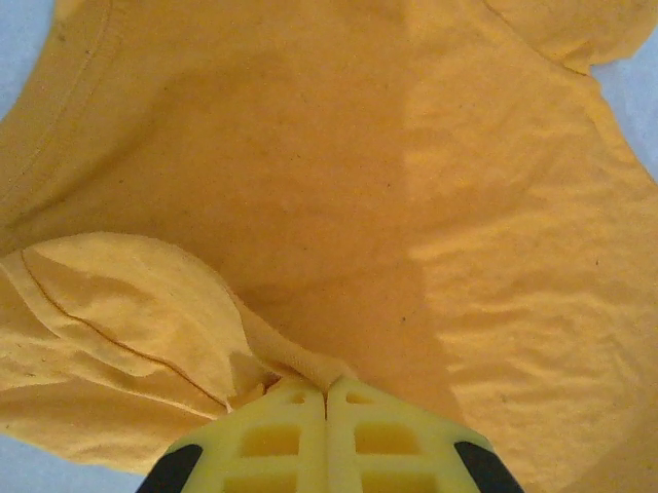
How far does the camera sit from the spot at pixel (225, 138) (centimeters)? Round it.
20 centimeters

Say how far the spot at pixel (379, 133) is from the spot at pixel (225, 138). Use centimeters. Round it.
8 centimeters

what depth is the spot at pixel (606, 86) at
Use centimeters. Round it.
27 centimeters

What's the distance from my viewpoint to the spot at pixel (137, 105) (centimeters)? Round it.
18 centimeters

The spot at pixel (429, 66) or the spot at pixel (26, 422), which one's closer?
the spot at pixel (26, 422)

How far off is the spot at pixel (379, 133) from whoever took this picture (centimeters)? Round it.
23 centimeters

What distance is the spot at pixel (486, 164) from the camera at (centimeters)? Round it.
25 centimeters

